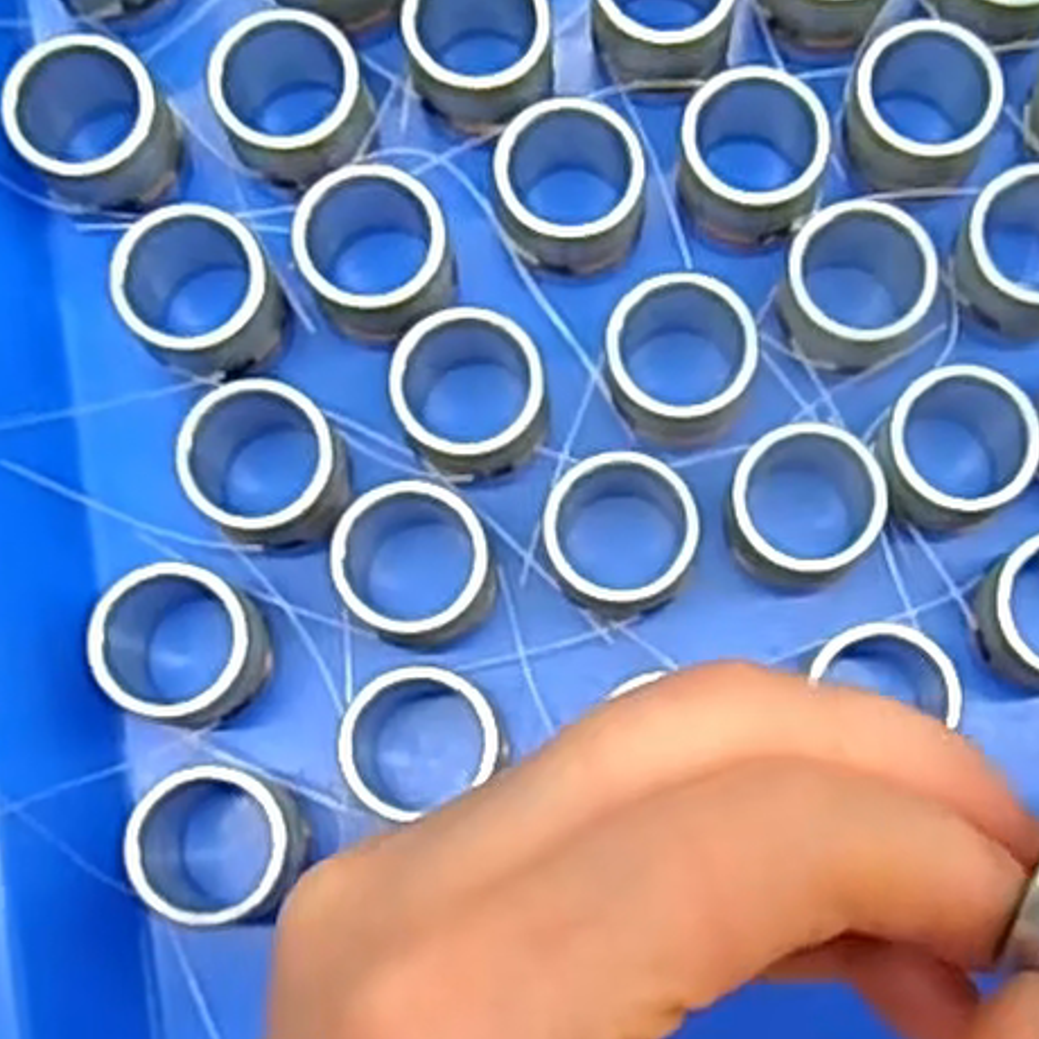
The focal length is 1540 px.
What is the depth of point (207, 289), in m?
0.249
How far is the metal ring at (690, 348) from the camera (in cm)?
25.9
